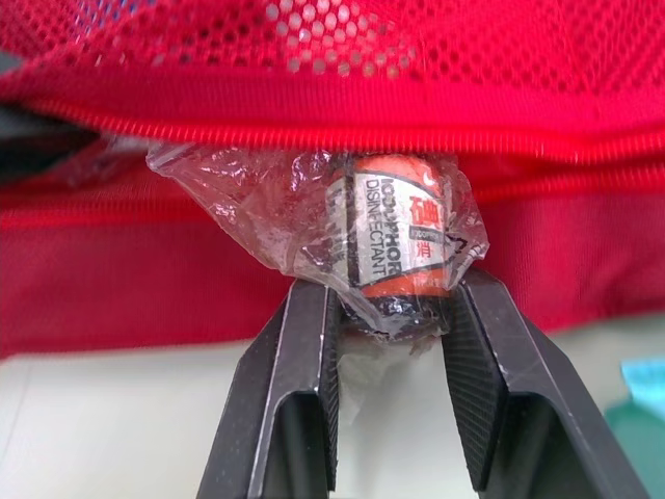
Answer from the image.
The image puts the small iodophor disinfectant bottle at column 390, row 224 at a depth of 7 centimeters.
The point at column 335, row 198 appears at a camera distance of 8 centimeters.
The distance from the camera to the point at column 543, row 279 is 10 centimeters.
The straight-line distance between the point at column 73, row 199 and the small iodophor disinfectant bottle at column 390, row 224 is 9 centimeters.
